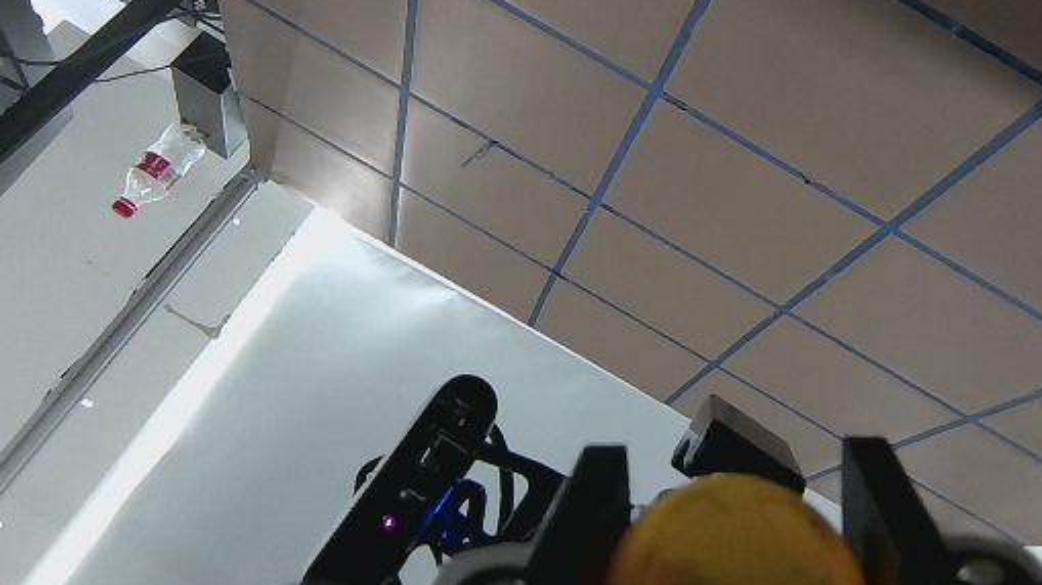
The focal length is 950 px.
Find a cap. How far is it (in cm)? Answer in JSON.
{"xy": [737, 571], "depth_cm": 12.3}
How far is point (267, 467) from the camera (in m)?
2.406
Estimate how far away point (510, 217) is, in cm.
117.4
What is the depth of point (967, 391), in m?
1.012
